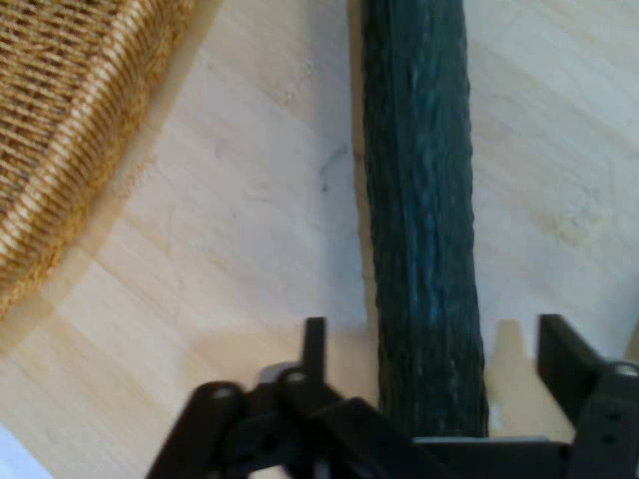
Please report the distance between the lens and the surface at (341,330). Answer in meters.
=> about 0.23 meters
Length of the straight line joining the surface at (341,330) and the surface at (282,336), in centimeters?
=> about 2 centimeters
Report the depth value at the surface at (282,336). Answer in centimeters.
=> about 23 centimeters
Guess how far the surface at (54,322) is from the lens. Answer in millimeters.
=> about 236 millimeters
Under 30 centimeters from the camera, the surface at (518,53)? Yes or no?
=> yes
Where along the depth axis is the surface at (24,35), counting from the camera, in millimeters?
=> about 259 millimeters
